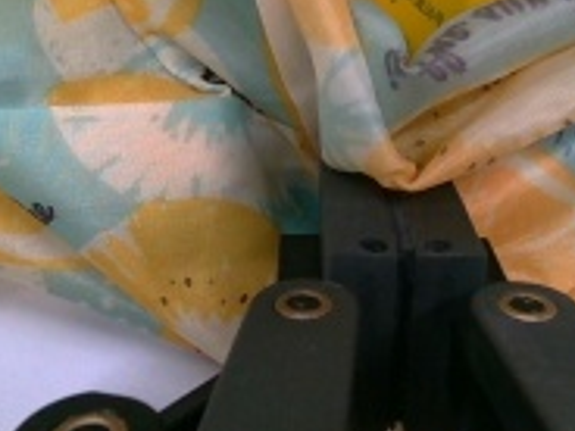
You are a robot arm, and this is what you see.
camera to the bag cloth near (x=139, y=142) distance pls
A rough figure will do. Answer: around 98 mm
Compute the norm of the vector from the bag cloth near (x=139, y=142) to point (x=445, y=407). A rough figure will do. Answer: around 55 mm
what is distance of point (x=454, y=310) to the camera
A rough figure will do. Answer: around 81 mm
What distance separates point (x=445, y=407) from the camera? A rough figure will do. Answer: around 84 mm
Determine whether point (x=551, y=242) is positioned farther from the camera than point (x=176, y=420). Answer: yes
